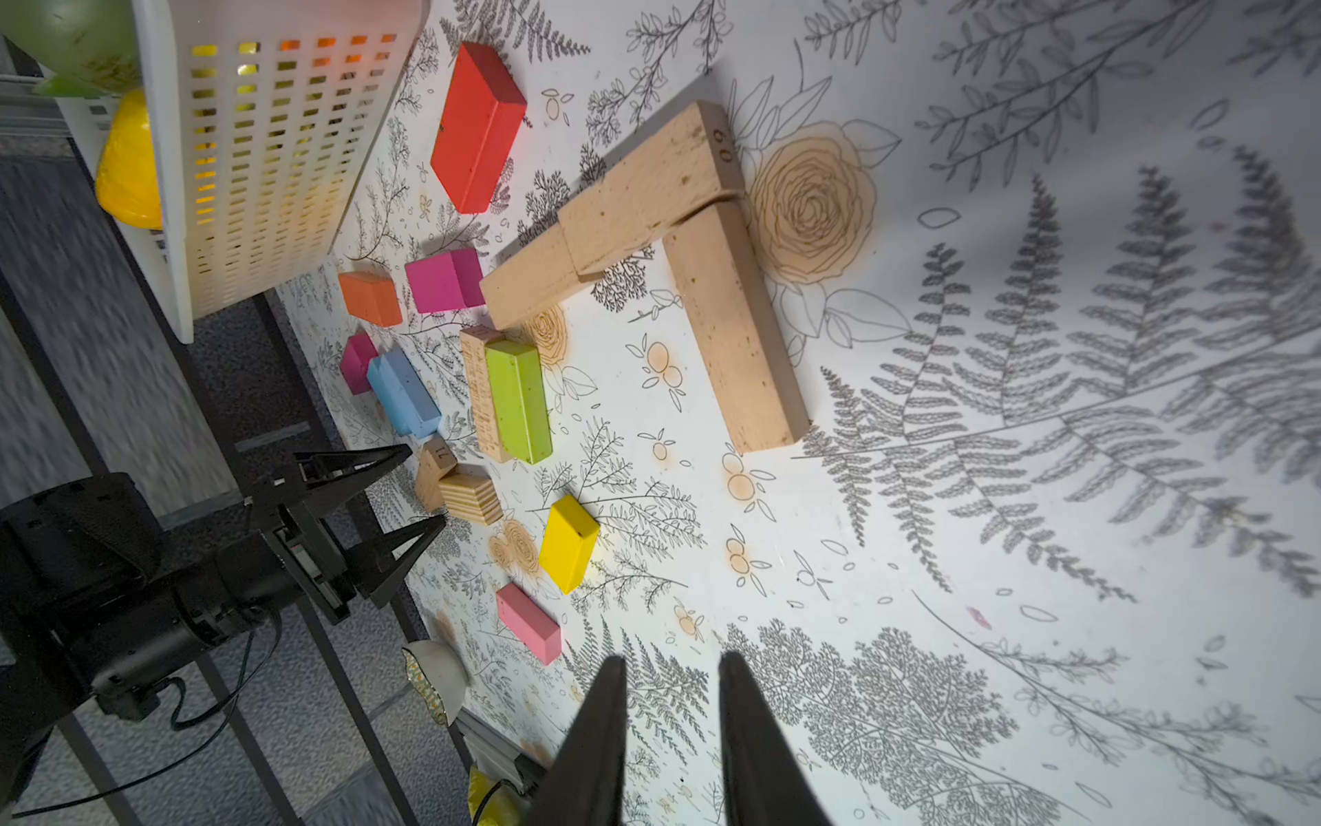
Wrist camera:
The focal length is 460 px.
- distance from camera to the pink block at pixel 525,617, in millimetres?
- Approximately 348 mm.
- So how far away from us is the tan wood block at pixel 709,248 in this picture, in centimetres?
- Maybe 15.0 cm.
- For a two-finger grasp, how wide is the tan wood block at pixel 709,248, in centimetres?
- I'd estimate 2.7 cm.
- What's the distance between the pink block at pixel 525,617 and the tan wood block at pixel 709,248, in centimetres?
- About 30.1 cm, straight-line.
